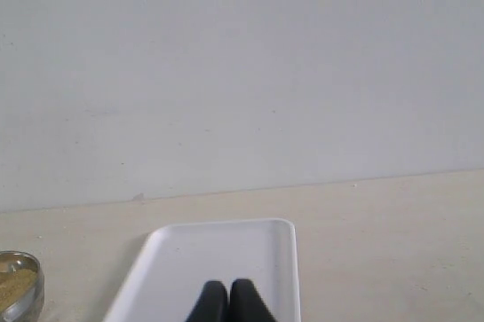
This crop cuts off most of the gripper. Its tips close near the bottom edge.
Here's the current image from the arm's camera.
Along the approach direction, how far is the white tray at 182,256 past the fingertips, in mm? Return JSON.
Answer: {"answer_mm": 385}
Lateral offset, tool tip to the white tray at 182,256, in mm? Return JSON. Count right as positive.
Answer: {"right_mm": -55}
